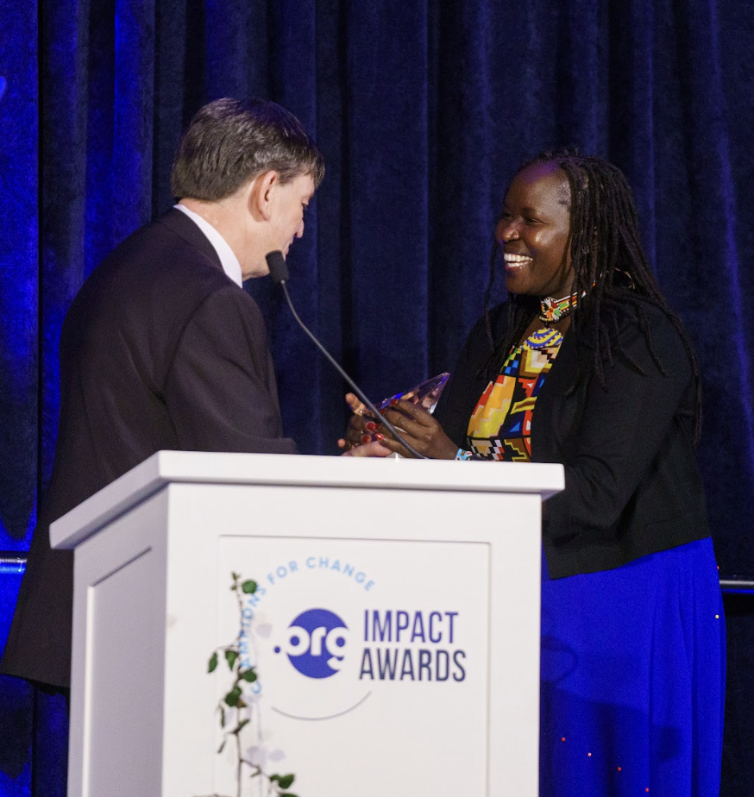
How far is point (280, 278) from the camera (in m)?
6.440
